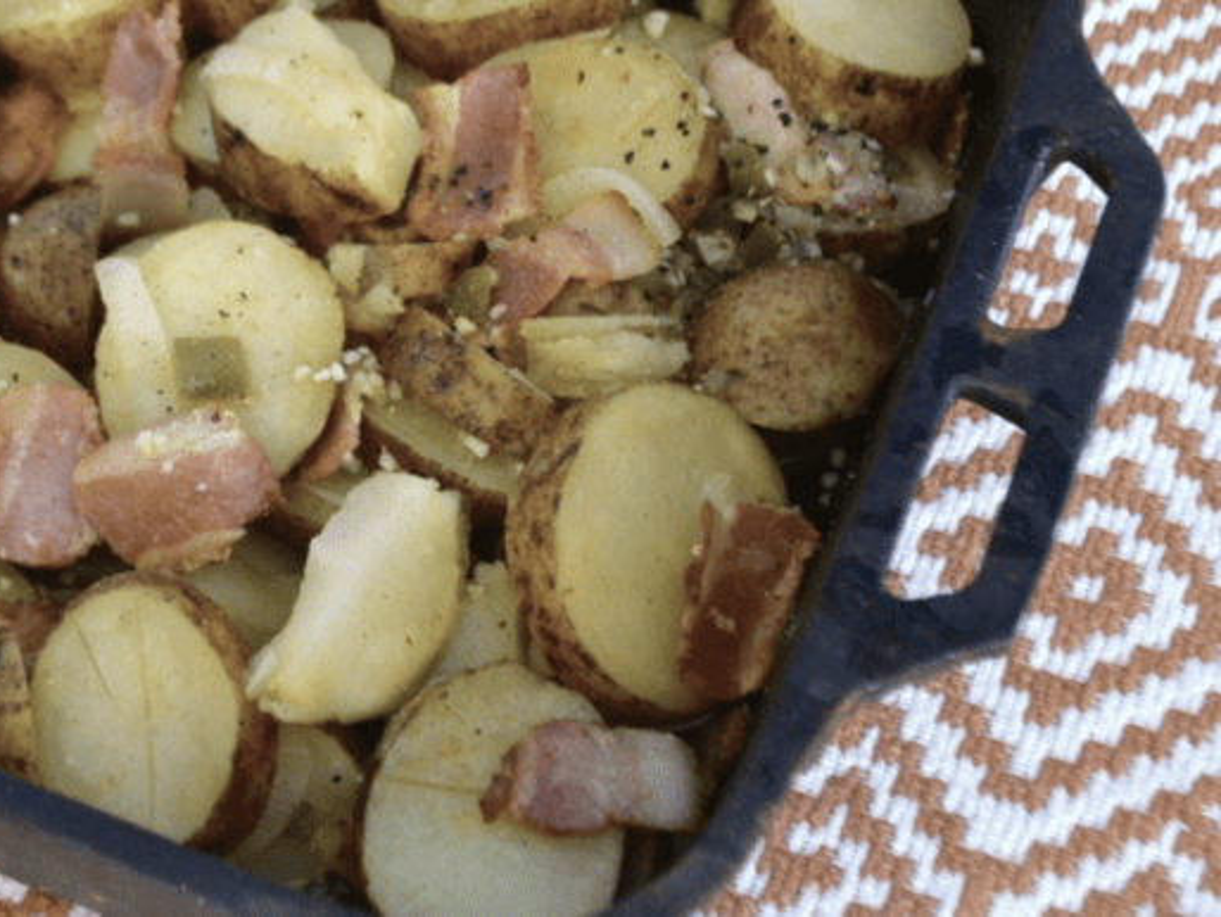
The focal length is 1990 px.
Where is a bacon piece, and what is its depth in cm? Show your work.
Location: (597, 780)
Opposite edges: (492, 780), (699, 782)
Apparent size = sqrt((699 - 492)^2 + (782 - 780)^2) = 207 px
Physical size: about 3.2 cm
Depth = focal length * physical size / apparent size = 1990 * 3.2 / 207 = 30.8 cm
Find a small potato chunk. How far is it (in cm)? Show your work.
Location: (625, 538)
Opposite edges: (585, 692), (668, 383)
Apparent size = sqrt((668 - 585)^2 + (692 - 383)^2) = 320 px
Physical size: about 5.1 cm
Depth = focal length * physical size / apparent size = 1990 * 5.1 / 320 = 31.7 cm
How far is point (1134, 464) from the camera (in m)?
0.415
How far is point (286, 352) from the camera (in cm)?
33.6
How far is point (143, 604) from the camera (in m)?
0.308
